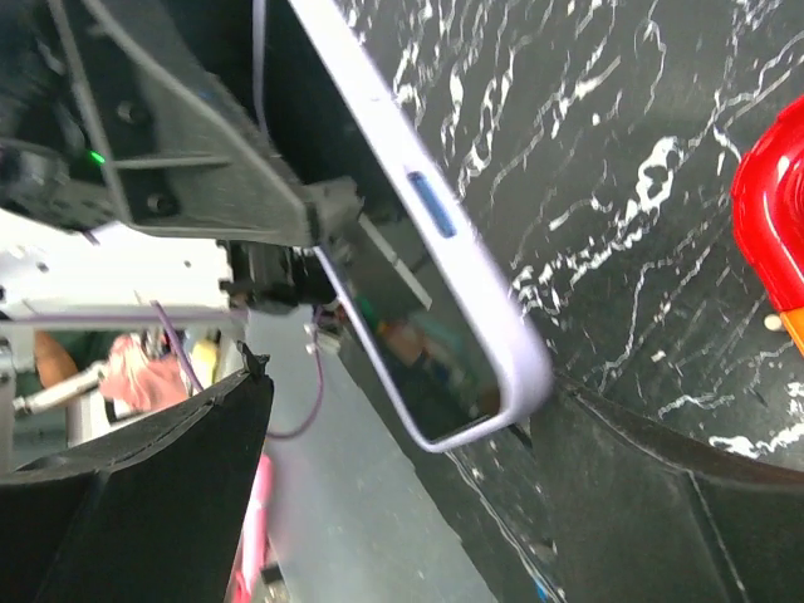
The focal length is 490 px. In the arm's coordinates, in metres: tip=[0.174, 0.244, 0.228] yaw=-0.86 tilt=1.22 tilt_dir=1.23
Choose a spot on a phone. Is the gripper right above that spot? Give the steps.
Phone: pixel (490, 376)
Spot straight below the gripper: (707, 363)
Error right in the image ≈ 0.043 m (measured in the arm's xy plane; from this camera angle, the point appears left of the landing spot)
Error up in the image ≈ 0.000 m
Image right, in the arm's axes = (cos(yaw), sin(yaw)) = (cos(-0.86), sin(-0.86)) = (0.652, -0.758)
Image up, in the arm's axes = (-sin(yaw), cos(yaw)) = (0.758, 0.652)
Move = error right · image right + error up · image up = 0.043 · (0.652, -0.758) + 0.000 · (0.758, 0.652) = (0.028, -0.033) m
New position = tip + move = (0.174, 0.244) + (0.028, -0.033) = (0.202, 0.211) m
Length of the move = √(0.028² + (-0.033)²) = 0.043 m
Lined up (within 0.02 m)? 0.043 ≥ 0.02, so no
